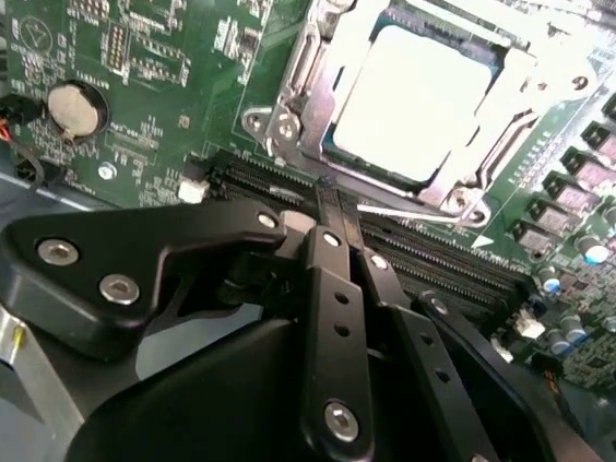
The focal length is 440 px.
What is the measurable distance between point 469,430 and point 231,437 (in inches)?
1.54

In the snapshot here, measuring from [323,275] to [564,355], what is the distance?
17.0 cm

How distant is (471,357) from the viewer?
10.3 centimetres

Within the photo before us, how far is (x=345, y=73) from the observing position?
5.61 inches

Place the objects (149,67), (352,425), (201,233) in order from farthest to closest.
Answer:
(149,67)
(201,233)
(352,425)

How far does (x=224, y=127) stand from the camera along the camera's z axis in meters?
0.165

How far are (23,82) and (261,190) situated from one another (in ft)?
0.334

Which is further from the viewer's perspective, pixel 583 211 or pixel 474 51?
pixel 583 211

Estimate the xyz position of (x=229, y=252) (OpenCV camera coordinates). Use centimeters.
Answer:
(-1.8, 0.5, 10.0)

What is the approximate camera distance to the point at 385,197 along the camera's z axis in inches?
6.68

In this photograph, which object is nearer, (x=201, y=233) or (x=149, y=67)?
(x=201, y=233)

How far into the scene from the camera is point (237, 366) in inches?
2.86

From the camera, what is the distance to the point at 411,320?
9.7 centimetres

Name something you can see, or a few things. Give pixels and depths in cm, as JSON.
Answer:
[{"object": "motherboard socket", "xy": [307, 83], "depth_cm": 14.6}, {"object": "cpu", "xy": [411, 94], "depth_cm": 14.2}]

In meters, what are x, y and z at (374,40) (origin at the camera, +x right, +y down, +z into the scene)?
(0.021, -0.059, 0.136)

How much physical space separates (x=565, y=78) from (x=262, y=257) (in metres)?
0.113

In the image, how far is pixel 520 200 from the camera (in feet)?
0.546

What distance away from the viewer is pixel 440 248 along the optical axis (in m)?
0.181
